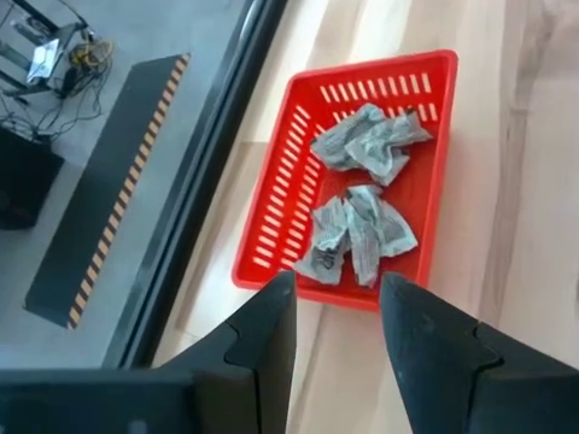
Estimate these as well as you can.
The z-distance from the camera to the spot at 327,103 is 0.28 metres.
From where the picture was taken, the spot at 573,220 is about 0.20 metres away.
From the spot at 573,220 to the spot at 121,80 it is 2.58 metres.
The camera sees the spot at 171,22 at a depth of 2.34 metres.
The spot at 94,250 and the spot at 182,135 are 0.66 metres apart.
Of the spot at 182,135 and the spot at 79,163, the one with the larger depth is the spot at 79,163.
